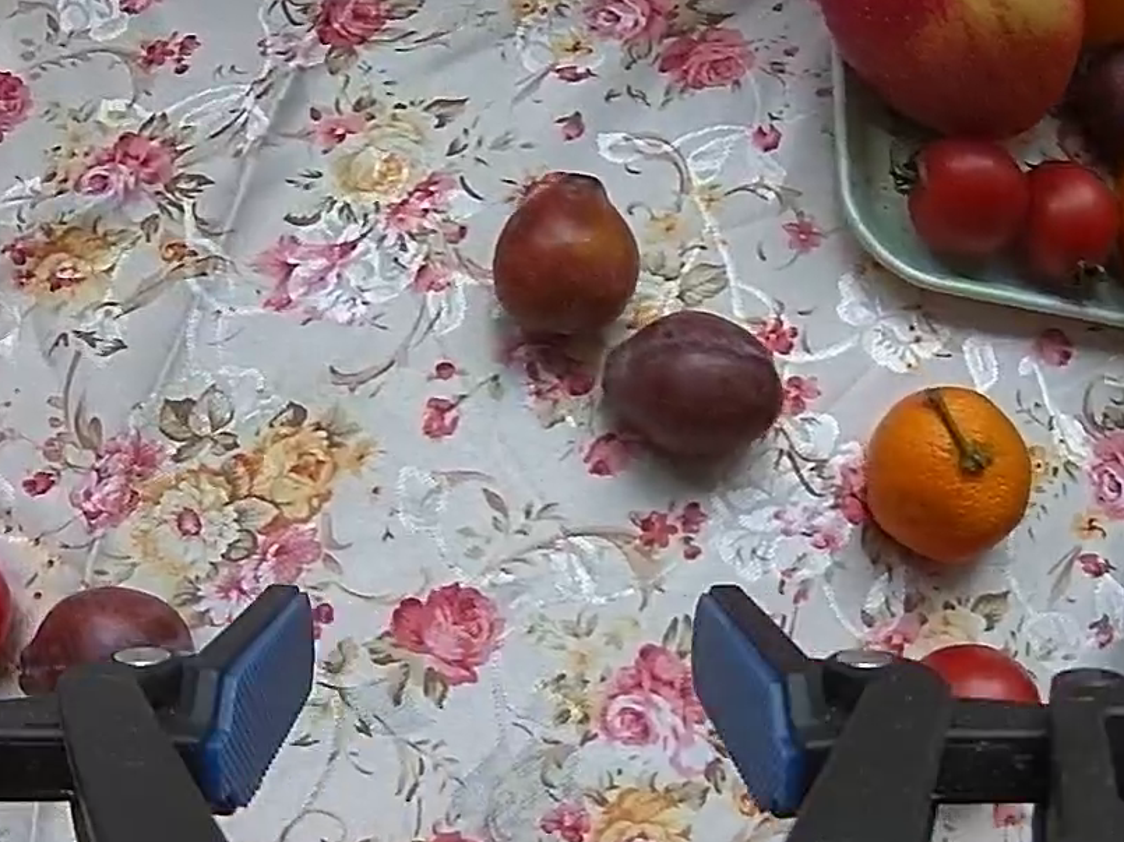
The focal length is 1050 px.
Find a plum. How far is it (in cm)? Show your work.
Position in the image: (694, 386)
Endpoints: (634, 333), (748, 446)
Span in the image = √((748 - 634)² + (446 - 333)²) = 161 px
Actual span ≈ 3.8 cm
Distance = focal length × actual span / span in the image = 1050 × 3.8 / 161 = 24.8 cm
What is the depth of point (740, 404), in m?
0.23
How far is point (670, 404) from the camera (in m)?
0.23
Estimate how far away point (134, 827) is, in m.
0.07
